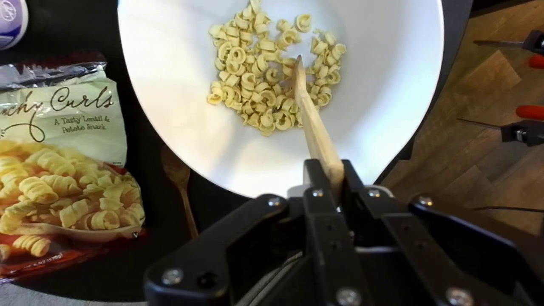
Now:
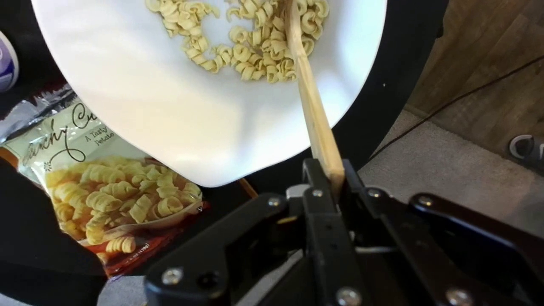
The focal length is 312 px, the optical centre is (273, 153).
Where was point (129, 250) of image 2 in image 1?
[38, 253]
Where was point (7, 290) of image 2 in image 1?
out of view
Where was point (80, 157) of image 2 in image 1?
[39, 137]
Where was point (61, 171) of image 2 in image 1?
[12, 142]
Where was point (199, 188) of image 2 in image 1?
[145, 212]
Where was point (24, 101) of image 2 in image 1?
[10, 65]
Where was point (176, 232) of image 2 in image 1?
[99, 251]
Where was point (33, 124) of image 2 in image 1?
[8, 89]
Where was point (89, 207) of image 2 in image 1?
[19, 191]
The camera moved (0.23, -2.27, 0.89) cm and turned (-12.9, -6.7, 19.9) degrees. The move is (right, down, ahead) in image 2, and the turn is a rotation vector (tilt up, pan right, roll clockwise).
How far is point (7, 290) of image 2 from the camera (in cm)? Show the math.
Match in image 1: out of view, so can't triangulate
Estimated depth ≈ 108.4 cm
